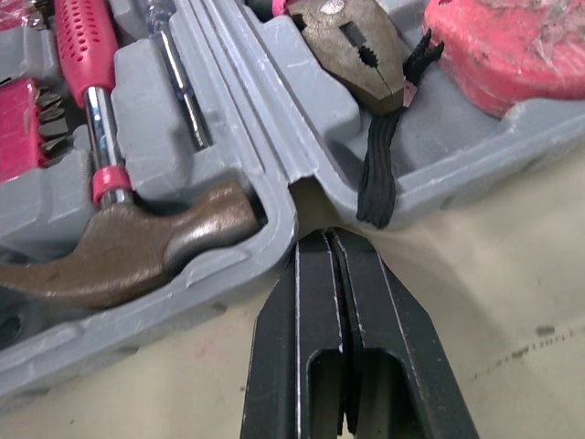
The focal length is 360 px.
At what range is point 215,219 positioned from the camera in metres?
0.09

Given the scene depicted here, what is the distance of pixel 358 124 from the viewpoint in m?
0.10

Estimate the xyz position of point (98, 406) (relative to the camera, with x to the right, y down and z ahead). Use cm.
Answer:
(-5.1, 4.9, 9.3)

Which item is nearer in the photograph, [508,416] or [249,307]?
[508,416]

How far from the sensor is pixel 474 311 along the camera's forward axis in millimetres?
86

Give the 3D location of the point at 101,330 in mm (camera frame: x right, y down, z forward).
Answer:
(-45, 26, 84)

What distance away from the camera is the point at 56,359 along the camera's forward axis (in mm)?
83

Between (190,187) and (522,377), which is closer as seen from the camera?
(522,377)

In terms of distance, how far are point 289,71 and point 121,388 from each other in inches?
4.00

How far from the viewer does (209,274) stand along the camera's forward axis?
84 mm

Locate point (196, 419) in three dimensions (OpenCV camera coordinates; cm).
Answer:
(-2.4, 5.0, 8.9)

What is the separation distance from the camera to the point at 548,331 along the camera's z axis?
8.1 cm

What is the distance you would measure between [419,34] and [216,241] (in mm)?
88

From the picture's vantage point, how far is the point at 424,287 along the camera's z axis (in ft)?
0.30

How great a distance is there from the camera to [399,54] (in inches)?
4.08

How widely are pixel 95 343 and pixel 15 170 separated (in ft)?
0.23

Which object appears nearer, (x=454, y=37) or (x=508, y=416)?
(x=508, y=416)

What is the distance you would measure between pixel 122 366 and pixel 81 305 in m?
0.02

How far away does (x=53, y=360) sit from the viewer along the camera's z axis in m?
0.08

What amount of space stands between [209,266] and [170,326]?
19 mm

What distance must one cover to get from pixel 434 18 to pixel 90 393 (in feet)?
0.47
